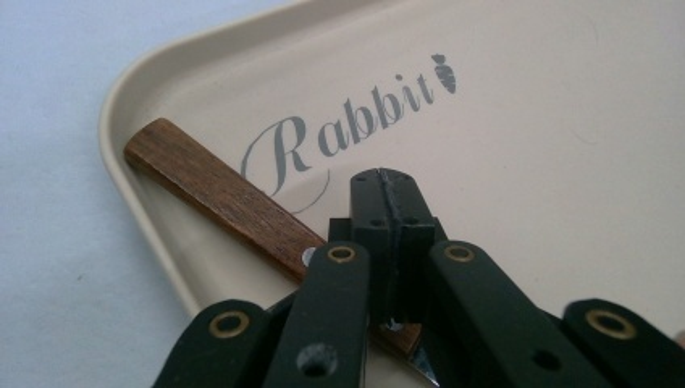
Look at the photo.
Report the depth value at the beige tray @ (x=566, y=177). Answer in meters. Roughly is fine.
0.14 m
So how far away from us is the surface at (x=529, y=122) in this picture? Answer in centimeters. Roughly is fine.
15 cm
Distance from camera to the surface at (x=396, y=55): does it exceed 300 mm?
nope
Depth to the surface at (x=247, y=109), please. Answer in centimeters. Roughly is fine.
12 cm
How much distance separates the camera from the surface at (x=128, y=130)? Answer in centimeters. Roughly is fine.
11 cm
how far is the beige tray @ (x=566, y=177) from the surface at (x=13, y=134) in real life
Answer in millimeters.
195 mm
